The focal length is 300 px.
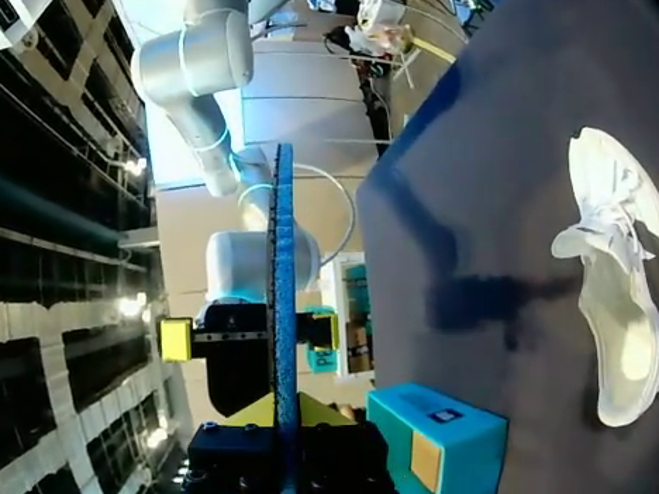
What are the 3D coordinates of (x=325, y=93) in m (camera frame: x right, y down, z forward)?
(0.007, -1.379, 2.424)

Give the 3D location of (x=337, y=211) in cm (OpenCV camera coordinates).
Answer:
(6.2, -27.0, 227.6)

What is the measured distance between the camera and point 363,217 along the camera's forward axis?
1055 millimetres

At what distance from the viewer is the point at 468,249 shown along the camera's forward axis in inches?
20.41

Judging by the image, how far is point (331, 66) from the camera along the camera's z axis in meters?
2.494

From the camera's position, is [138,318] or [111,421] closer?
[111,421]

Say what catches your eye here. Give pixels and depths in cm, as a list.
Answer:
- insole (287, 358): 9.0 cm

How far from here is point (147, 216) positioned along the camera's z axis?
638.4cm

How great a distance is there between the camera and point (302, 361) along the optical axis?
2338mm

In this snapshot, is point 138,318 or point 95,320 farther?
point 138,318

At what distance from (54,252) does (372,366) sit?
5167 mm

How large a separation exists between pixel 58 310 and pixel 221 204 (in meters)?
4.039

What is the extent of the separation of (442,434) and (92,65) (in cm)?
692.2

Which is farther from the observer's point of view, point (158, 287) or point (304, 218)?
point (158, 287)

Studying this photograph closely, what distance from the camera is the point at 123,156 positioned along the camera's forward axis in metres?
5.464

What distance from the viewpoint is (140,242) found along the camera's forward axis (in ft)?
17.474

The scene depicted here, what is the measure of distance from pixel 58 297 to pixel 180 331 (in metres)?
5.503

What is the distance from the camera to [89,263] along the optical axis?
435.8 centimetres
